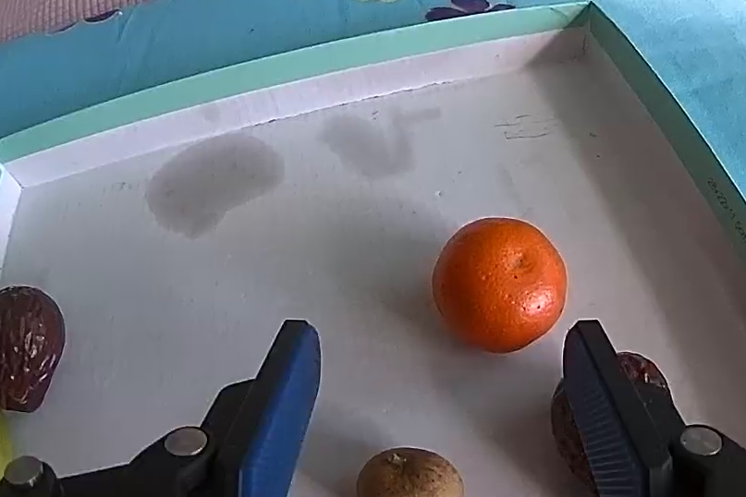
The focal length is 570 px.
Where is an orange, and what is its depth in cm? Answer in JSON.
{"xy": [498, 280], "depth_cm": 15.2}
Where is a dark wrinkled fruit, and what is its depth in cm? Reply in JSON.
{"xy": [21, 326], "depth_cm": 14.9}
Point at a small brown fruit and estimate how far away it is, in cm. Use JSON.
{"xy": [411, 492], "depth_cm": 12.4}
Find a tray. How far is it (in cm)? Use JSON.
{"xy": [206, 209], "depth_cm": 21.1}
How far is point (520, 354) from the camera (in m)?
0.169
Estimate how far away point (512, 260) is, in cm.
15.4
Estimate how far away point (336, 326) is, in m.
0.178
